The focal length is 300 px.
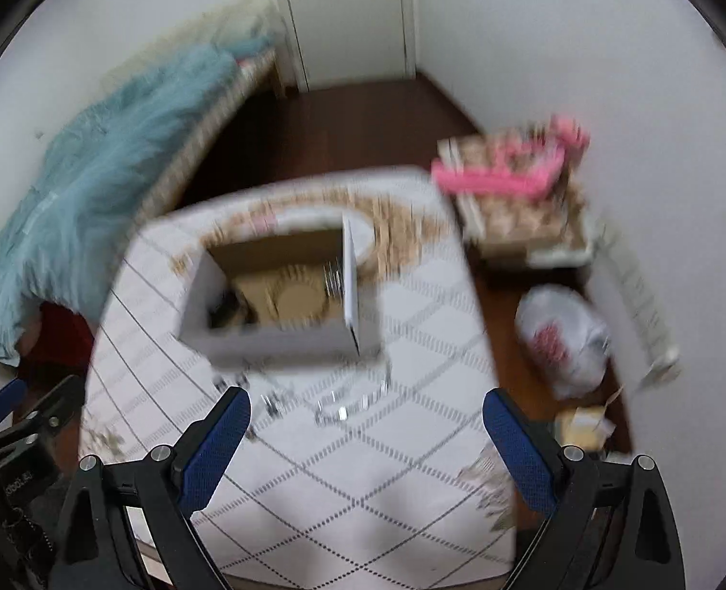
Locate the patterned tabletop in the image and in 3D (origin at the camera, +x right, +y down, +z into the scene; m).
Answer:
(368, 499), at (0.004, 0.183, 0.221)

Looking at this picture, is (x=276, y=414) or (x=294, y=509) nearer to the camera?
(x=294, y=509)

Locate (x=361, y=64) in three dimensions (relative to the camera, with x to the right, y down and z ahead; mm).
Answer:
(-20, -1803, 1799)

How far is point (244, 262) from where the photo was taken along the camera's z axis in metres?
0.342

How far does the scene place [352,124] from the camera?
1449 mm

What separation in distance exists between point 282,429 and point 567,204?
845mm

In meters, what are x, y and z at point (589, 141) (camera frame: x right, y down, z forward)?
(0.591, -0.413, 0.529)

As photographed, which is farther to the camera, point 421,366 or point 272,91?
point 272,91

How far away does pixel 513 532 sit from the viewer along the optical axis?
0.598 feet

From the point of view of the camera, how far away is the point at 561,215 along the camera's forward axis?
663 mm

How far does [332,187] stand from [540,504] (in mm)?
461

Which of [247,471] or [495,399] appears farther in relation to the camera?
[247,471]

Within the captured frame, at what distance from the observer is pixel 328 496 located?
0.225m

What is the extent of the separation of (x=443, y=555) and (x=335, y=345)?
230 millimetres

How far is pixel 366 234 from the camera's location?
1.254 feet

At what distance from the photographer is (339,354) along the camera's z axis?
0.971 ft

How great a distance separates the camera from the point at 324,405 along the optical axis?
0.273 metres

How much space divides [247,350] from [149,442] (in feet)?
0.618
